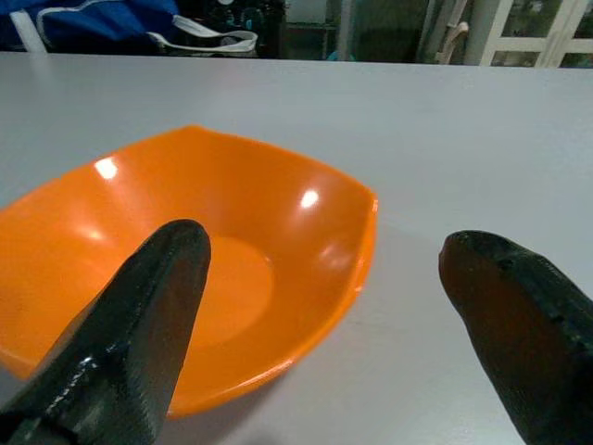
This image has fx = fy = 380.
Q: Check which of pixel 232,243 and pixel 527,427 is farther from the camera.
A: pixel 232,243
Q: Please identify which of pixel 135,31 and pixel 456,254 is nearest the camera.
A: pixel 456,254
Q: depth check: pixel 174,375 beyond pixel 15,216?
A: No
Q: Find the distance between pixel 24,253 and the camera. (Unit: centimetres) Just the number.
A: 18.6
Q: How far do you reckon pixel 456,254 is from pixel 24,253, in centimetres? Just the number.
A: 19.7
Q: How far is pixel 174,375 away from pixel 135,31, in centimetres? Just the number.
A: 74.6
